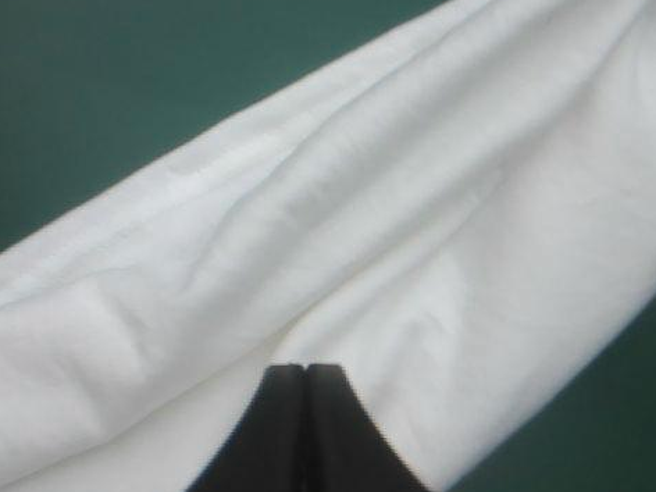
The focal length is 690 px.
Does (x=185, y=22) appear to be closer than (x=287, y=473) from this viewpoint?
No

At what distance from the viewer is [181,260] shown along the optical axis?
216mm

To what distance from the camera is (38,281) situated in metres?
0.213

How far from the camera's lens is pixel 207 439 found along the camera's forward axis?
208 millimetres

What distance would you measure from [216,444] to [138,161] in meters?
0.094

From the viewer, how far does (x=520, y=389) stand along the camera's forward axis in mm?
225

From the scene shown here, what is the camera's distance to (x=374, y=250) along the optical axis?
227 mm

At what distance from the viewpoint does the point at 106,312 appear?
20.8 centimetres

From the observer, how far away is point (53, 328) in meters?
0.203

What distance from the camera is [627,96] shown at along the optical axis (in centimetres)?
24.7

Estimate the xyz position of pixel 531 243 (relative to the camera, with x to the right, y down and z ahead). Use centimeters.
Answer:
(6.8, -0.1, 23.3)

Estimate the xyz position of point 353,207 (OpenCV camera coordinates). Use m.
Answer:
(0.008, -0.013, 0.227)

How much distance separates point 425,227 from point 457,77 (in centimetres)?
5.2

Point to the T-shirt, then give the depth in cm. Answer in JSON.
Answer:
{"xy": [350, 211], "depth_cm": 22.7}

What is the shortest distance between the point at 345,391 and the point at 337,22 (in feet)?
0.565

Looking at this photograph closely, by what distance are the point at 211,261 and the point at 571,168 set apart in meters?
0.128

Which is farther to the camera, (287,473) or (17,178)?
(17,178)
